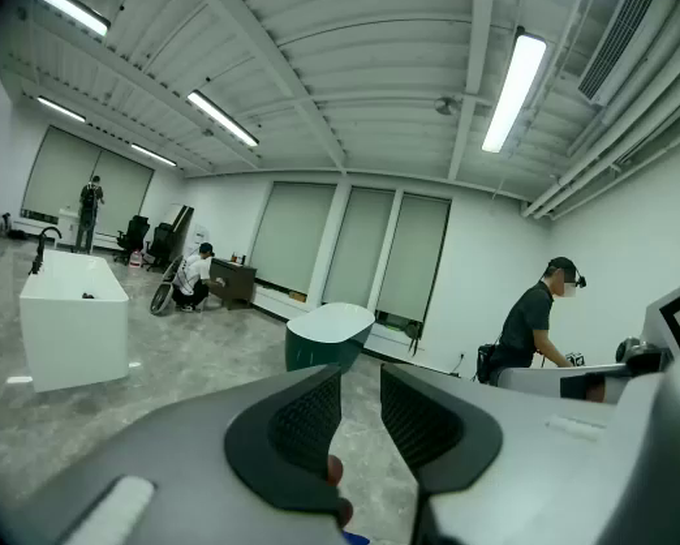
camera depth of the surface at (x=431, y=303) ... 96.4 in
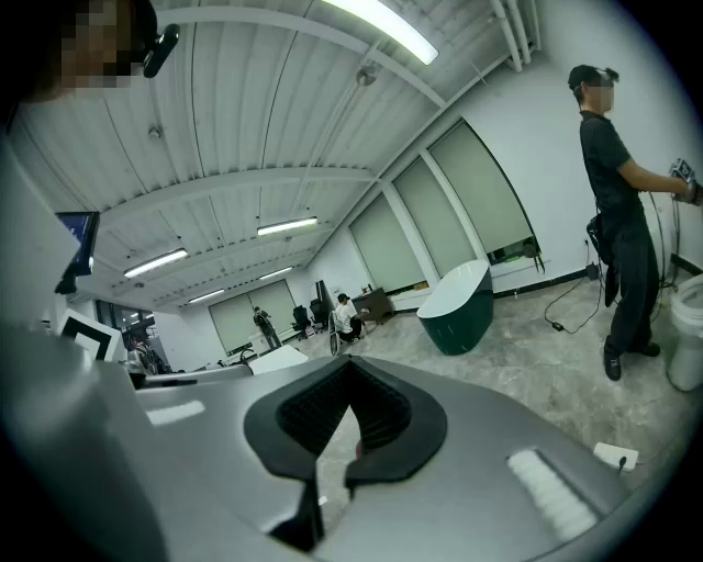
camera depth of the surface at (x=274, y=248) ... 164.2 in
